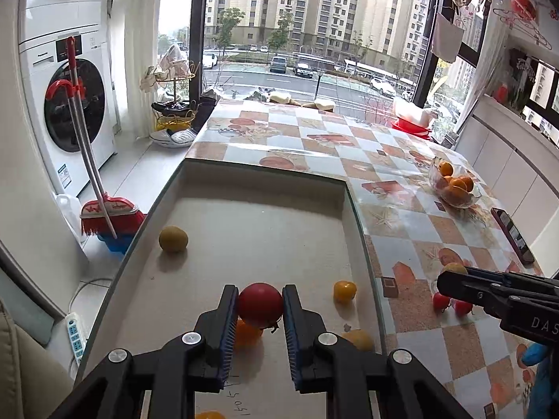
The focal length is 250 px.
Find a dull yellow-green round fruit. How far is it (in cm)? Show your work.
Location: (174, 239)
Opposite edges: (173, 225), (173, 254)
Size in the image = 254 - 225 = 29 px
Physical size ≈ 2.7 cm
Distance = focal length × physical size / size in the image = 250 × 2.7 / 29 = 23.3 cm
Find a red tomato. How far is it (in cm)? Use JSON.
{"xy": [260, 304], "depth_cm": 10.9}
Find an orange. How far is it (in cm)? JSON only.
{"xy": [246, 333], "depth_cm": 15.5}
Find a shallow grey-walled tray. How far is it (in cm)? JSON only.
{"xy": [353, 212], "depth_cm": 25.6}
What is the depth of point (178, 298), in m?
0.195
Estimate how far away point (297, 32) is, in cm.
182.0
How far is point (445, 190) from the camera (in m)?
0.350
